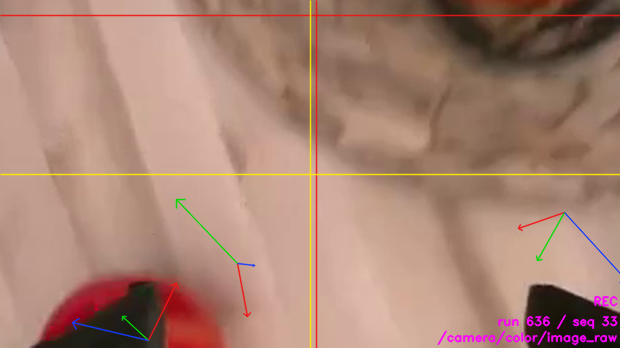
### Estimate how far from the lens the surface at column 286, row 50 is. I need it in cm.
28.0

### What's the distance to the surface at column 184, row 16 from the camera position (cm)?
29.6

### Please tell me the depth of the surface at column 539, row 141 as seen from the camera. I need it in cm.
26.1

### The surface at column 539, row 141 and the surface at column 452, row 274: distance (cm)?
7.1

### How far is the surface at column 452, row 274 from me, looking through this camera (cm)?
27.9

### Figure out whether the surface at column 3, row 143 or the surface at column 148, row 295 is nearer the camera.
surface at column 148, row 295

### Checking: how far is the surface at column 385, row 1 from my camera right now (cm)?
27.5

